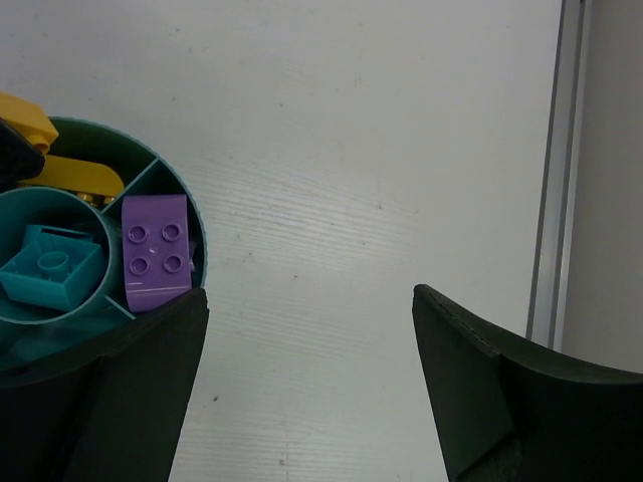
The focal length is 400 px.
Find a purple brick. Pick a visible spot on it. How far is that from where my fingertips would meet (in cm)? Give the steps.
Where the fingertips would meet: at (309, 295), depth ≈ 14.9 cm
Purple brick: at (155, 220), depth ≈ 20.2 cm
Ahead = object depth − fingertip depth = 20.2 − 14.9 = 5.3 cm
Right of the fingertips ≈ -8.1 cm
Down from the fingertips ≈ -3.1 cm
Straight-line distance = √(ahead² + right² + down²) = √(5.3² + (-8.1)² + (-3.1)²) = 10.2 cm
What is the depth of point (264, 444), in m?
0.31
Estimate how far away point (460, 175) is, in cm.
38.6
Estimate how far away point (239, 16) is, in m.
0.34
